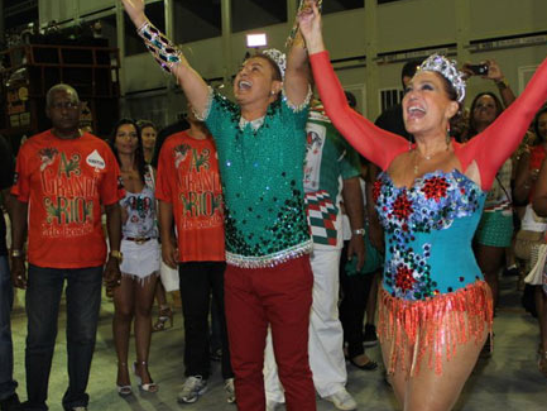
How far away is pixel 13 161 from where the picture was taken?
4917 mm

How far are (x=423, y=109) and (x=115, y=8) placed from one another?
23379mm

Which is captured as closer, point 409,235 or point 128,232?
point 409,235

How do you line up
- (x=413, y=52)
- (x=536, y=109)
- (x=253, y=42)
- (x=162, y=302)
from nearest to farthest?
1. (x=536, y=109)
2. (x=253, y=42)
3. (x=162, y=302)
4. (x=413, y=52)

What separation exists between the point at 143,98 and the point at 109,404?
20013 mm

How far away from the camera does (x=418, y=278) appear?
2751 millimetres

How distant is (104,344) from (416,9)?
41.9ft

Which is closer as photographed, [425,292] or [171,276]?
[425,292]

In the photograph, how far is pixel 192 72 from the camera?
3.56 m

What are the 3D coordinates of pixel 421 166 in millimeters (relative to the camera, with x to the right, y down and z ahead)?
(543, -143, 2803)

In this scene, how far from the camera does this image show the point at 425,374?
2.66m

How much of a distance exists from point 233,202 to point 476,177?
127cm

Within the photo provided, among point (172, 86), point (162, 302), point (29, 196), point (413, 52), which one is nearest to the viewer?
point (29, 196)

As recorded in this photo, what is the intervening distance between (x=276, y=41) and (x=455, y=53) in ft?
18.1

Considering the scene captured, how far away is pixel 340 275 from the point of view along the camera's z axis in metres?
5.78

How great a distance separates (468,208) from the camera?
8.85ft

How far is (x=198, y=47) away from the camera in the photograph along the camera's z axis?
2251cm

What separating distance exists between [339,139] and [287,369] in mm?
1776

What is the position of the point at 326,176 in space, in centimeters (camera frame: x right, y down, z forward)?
(34, -18, 483)

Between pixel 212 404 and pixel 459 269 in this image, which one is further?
pixel 212 404

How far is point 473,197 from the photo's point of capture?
270 cm

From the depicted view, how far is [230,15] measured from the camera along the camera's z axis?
21.3m

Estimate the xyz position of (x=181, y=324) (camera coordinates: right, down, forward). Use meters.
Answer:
(-0.88, 1.13, 7.23)
